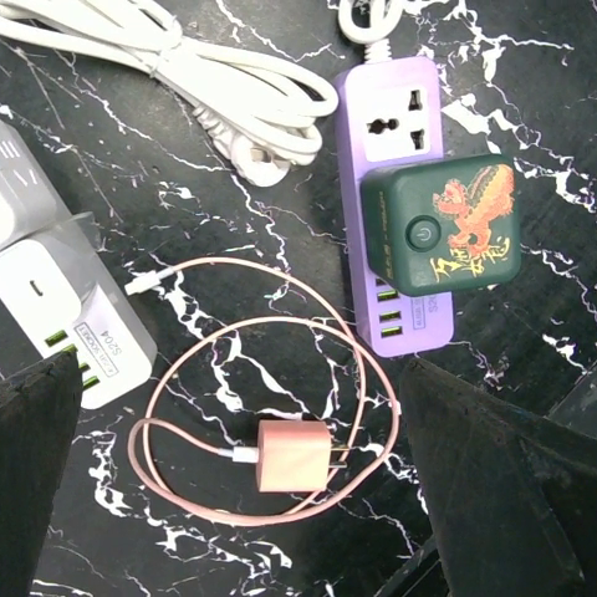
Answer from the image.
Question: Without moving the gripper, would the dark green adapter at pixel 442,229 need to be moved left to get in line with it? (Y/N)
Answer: Y

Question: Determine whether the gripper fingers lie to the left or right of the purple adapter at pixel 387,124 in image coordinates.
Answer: left

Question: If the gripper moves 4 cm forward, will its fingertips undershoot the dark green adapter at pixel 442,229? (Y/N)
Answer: Y

